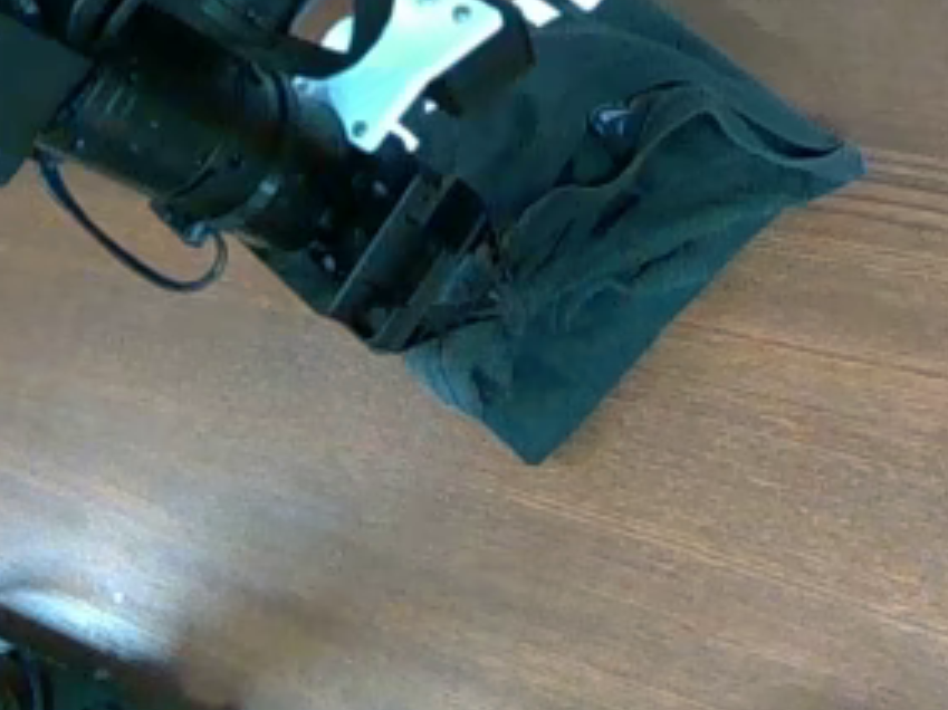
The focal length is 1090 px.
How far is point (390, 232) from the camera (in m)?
0.383
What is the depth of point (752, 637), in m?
0.463
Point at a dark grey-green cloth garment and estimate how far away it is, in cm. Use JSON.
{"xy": [695, 149], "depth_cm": 50.3}
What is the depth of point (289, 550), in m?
0.568
